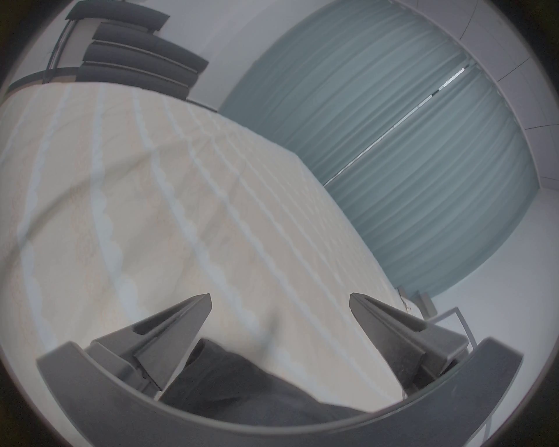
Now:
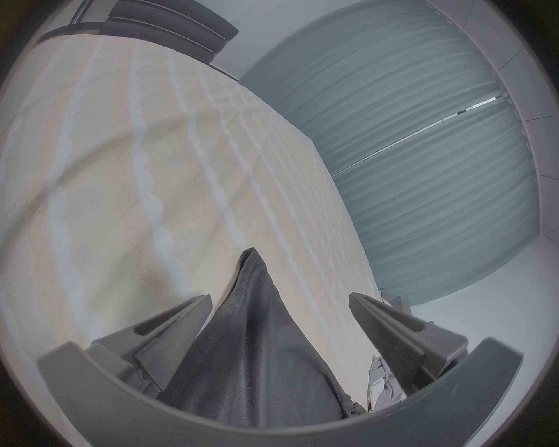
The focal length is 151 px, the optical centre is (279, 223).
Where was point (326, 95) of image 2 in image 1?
[302, 108]
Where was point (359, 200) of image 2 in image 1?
[356, 203]
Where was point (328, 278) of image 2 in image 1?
[336, 295]
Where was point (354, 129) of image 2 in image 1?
[336, 135]
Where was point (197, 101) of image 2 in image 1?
[163, 134]
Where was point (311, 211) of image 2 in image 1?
[305, 226]
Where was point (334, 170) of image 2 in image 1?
[325, 179]
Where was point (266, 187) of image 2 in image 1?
[247, 210]
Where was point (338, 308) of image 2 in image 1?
[354, 326]
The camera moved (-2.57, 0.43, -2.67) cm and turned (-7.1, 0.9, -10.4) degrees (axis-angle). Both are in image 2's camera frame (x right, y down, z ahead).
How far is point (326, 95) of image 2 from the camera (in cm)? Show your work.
Match in image 1: (302, 108)
Lens distortion: too large to triangulate
Depth by eye ≈ 110.2 cm
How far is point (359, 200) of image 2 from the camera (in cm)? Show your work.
Match in image 1: (356, 203)
Lens distortion: too large to triangulate
Depth by eye ≈ 126.1 cm
